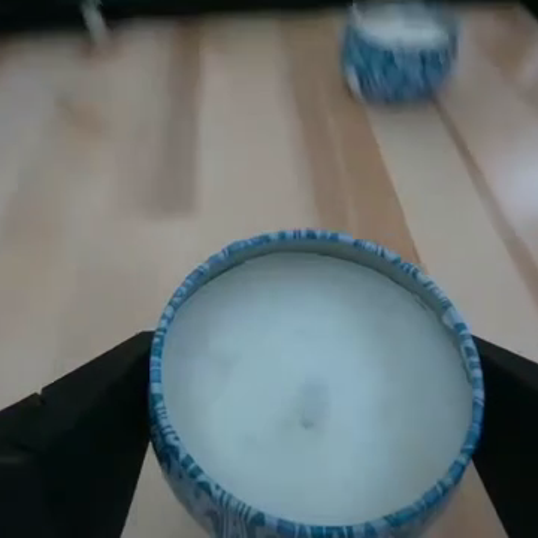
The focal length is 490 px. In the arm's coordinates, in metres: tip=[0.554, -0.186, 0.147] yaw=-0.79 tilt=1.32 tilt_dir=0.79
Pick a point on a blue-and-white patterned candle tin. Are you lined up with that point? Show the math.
Blue-and-white patterned candle tin: at (313, 380)
Where the gripper would land if it went straight down: (305, 357)
Offset right in the picture: about 0.001 m
Offset up in the picture: about -0.015 m
Picture right, in the arm's axes = (cos(yaw), sin(yaw)) = (cos(-0.79), sin(-0.79)) = (0.704, -0.710)
Picture up, in the arm's axes = (-sin(yaw), cos(yaw)) = (0.710, 0.704)
Move = offset right * picture right + offset up * picture up = 0.001 * (0.704, -0.710) + (-0.015) * (0.710, 0.704) = (-0.010, -0.011) m
Goal = tip + move = (0.554, -0.186) + (-0.010, -0.011) = (0.544, -0.197) m
Distance to move = sqrt((-0.010)^2 + (-0.011)^2) = 0.015 m
Lined up (within 0.02 m)? 0.015 < 0.02, so yes
